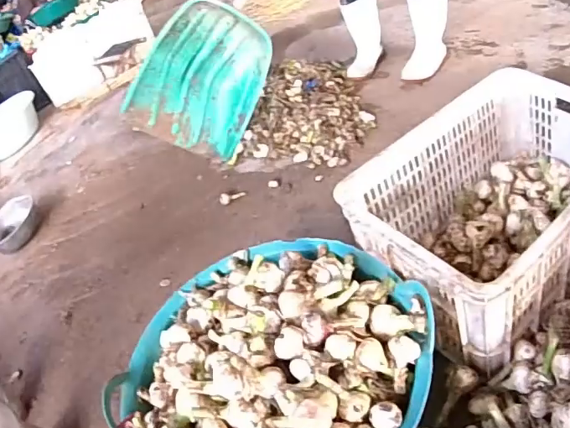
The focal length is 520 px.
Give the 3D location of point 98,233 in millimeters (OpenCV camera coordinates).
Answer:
(-595, 47, 1577)

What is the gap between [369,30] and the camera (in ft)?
5.665

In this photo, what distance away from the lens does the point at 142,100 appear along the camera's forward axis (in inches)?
47.54

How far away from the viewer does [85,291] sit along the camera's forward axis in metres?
1.408

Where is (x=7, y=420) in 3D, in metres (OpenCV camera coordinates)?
(-0.561, 0.381, 0.857)

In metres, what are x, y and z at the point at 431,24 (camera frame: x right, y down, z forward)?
(0.474, -0.654, 1.612)

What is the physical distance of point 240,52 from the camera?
1350 millimetres

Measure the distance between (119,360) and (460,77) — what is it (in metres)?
1.354

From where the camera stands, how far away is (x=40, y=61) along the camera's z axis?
2880mm

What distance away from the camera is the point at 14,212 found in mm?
1738

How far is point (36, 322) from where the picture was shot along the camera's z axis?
137.4 centimetres

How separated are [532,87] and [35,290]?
148.2 centimetres

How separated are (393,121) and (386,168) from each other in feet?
2.022

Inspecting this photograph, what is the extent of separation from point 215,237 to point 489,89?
795 millimetres

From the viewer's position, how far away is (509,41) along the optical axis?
66.43 inches

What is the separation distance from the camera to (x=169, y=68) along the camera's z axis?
1.265m
